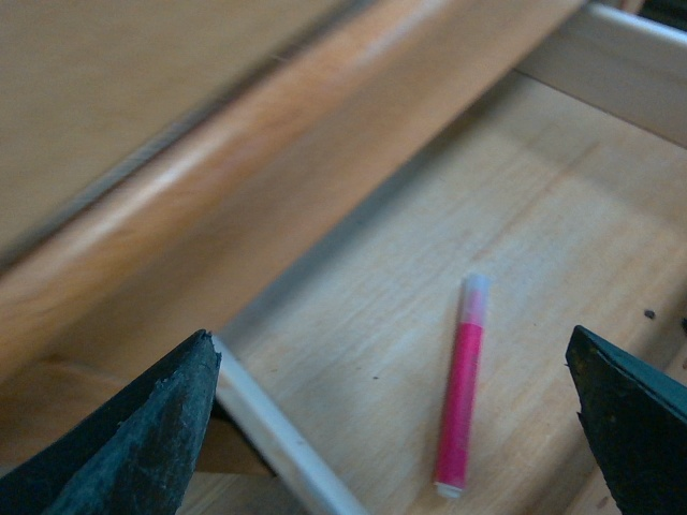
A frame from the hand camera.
Operator: Is the point at (x=457, y=449) less than 100 millimeters from the camera? Format: JSON
Robot: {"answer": false}
Operator: Of the two, the point at (x=281, y=329) and the point at (x=481, y=158), which is closest to the camera? Format: JSON
Robot: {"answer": "point at (x=281, y=329)"}
Operator: What's the range from the camera to the point at (x=215, y=303)? I need it in millimetres. Roughly is fine. Format: JSON
Robot: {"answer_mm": 151}
Operator: Checking: how far is the point at (x=432, y=210) from my camera right now? I need it in millimetres. Roughly is fine. Format: JSON
Robot: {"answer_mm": 302}
Operator: Estimate, in the real 3D scene, the distance from the point at (x=281, y=329) to the point at (x=215, y=303). I need it in millimetres. Roughly is fine. Format: JSON
Robot: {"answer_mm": 125}
Operator: Distance of the point at (x=515, y=112) from the lens? I need it in millimetres. Roughly is fine. Format: JSON
Robot: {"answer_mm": 334}
Operator: If I'm looking through this camera, how far away is the point at (x=558, y=155)? I need it in millimetres. Roughly is fine. Format: JSON
Robot: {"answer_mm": 310}
